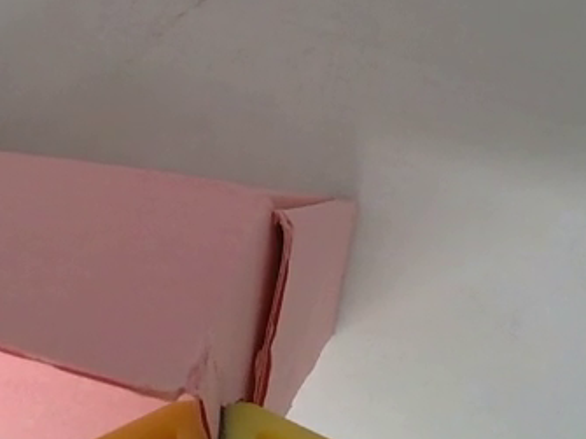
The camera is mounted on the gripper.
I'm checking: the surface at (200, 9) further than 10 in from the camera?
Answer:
No.
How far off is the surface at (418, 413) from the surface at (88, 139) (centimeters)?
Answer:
Roughly 12.8 cm.
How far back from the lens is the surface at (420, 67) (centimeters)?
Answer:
Roughly 19.4 cm.
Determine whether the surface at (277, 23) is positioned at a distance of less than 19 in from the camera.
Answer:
Yes.
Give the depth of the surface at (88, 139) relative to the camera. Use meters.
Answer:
Roughly 0.213 m.
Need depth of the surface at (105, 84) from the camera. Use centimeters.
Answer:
Roughly 21.2 cm.
